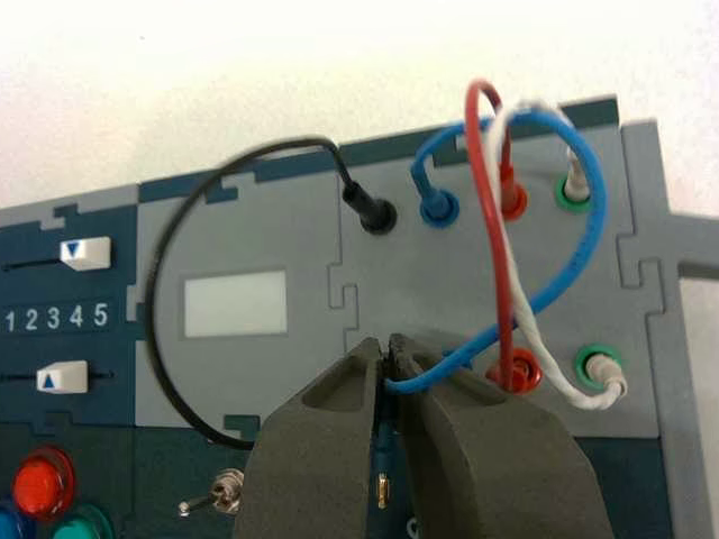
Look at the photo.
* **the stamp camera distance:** Not in the image.
